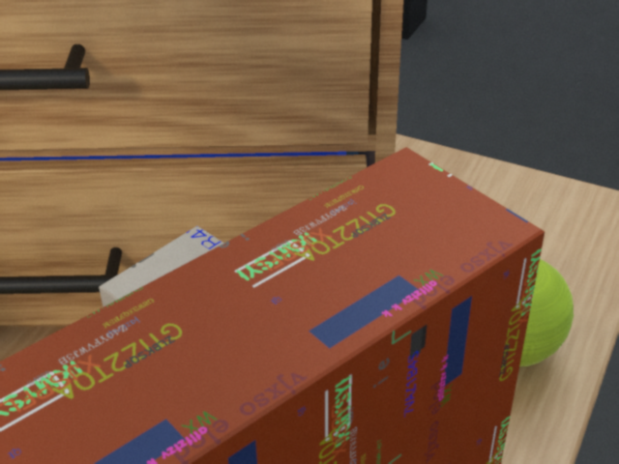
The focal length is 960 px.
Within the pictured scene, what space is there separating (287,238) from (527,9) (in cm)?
251.8

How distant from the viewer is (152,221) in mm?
600

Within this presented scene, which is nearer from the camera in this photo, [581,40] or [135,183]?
[135,183]

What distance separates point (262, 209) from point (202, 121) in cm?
7.3

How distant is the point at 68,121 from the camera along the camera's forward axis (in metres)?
0.551

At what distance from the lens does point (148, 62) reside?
0.527 meters

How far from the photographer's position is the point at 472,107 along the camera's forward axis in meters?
2.262

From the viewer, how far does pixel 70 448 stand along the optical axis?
0.726ft

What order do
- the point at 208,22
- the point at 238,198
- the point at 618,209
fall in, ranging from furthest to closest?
the point at 618,209 > the point at 238,198 > the point at 208,22

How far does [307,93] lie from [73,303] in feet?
0.741

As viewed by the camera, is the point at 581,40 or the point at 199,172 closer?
the point at 199,172

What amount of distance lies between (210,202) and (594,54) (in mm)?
2063

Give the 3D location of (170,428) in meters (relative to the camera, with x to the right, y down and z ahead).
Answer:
(-0.033, 0.046, 0.225)

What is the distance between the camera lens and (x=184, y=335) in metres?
0.248

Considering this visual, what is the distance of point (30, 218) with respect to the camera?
597 mm

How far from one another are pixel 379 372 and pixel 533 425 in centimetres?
37.6

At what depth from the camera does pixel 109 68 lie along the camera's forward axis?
529 millimetres

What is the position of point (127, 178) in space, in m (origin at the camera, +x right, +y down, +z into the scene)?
(-0.110, -0.032, 0.578)

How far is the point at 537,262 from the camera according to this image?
287 millimetres

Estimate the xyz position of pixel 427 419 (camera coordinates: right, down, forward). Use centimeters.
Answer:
(3.6, 5.7, 29.0)

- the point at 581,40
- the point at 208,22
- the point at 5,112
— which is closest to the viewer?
the point at 208,22

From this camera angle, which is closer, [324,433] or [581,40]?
[324,433]
